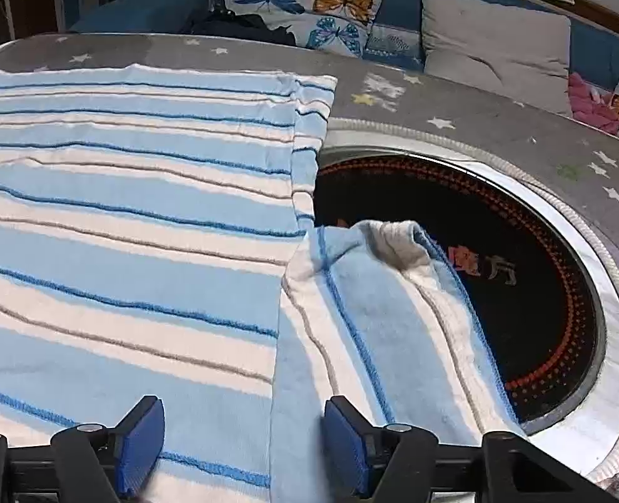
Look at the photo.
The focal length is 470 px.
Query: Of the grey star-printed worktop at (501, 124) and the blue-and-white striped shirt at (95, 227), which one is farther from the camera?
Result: That's the grey star-printed worktop.
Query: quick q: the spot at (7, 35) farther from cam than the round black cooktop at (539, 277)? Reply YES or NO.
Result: YES
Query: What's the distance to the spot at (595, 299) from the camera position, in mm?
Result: That's 262 millimeters.
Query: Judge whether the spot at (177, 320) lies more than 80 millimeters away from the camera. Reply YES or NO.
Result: YES
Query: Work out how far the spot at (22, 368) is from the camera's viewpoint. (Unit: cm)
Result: That's 16.1 centimeters.
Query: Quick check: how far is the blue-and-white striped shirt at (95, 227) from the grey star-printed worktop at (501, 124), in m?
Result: It comes to 0.389 meters.
